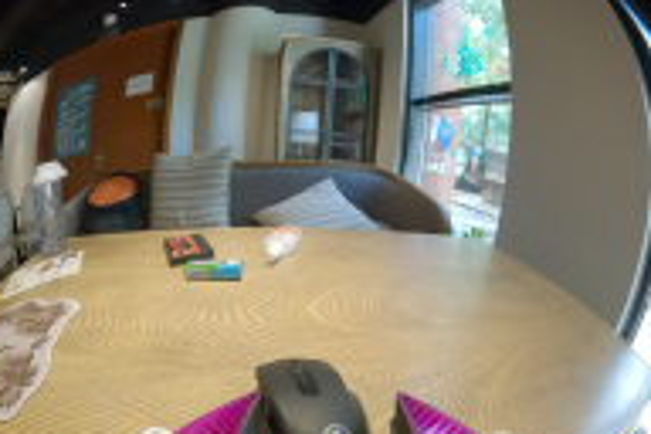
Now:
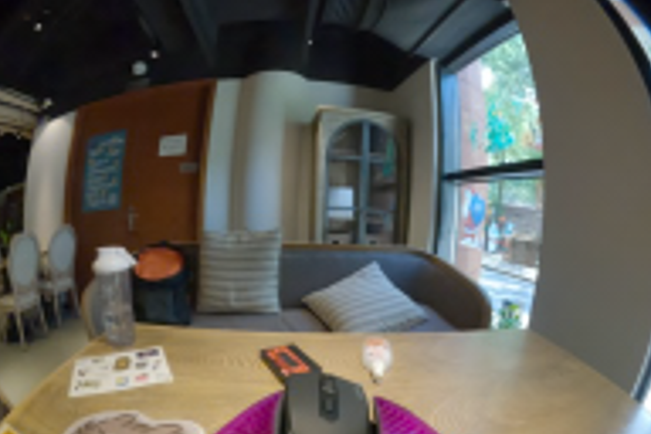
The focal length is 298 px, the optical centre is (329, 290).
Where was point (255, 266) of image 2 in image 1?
[205, 184]
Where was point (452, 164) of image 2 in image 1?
[421, 90]
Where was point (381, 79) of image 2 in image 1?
[354, 12]
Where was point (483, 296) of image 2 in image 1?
[441, 213]
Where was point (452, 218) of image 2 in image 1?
[420, 143]
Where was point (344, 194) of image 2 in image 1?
[308, 119]
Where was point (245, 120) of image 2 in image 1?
[211, 53]
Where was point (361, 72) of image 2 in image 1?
[333, 6]
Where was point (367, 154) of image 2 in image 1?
[334, 79]
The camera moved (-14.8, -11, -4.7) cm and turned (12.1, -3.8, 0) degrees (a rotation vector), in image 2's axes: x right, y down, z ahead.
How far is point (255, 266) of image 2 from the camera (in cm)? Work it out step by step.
Same point in image 1: (205, 184)
Lens distortion: too large to triangulate
Depth ≈ 145.9 cm
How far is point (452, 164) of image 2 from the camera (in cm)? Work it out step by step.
Same point in image 1: (421, 90)
Lens distortion: too large to triangulate
Depth ≈ 203.2 cm
